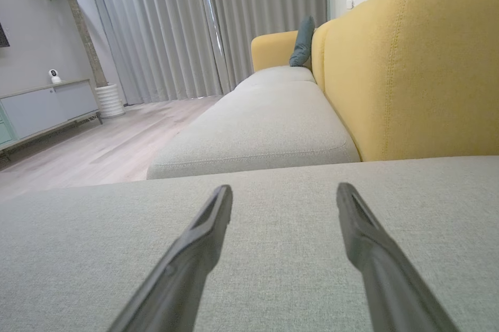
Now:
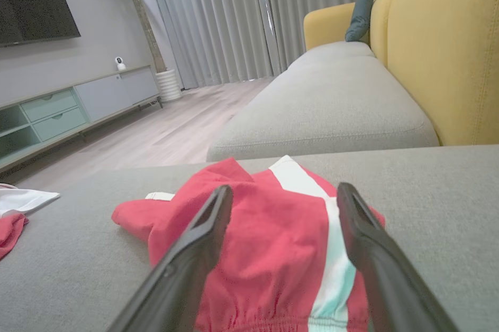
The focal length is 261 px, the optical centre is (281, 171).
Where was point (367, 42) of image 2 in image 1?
[309, 67]
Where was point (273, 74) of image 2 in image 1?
[222, 92]
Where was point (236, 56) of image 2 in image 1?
[184, 74]
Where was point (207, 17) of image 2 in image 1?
[153, 33]
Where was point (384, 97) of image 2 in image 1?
[316, 119]
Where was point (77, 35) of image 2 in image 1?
[5, 44]
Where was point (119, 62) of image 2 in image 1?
[54, 75]
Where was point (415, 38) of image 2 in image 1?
[342, 68]
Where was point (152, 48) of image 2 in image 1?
[92, 61]
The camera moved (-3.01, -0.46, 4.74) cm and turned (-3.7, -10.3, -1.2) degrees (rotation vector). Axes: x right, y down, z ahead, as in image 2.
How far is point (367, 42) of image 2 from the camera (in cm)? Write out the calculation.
Match in image 1: (309, 67)
Lens distortion: small
Without the rotation = (309, 67) rotated by (3.7, 10.3, 1.2) degrees = (362, 44)
Shift in x = 362 - 367 = -5 px, too small to triangulate
Depth by eye ≈ 212.9 cm
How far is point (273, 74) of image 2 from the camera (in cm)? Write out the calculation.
Match in image 1: (222, 92)
Lens distortion: small
Without the rotation = (222, 92) rotated by (3.7, 10.3, 1.2) degrees = (271, 75)
Shift in x = 271 - 273 = -2 px, too small to triangulate
Depth by eye ≈ 370.9 cm
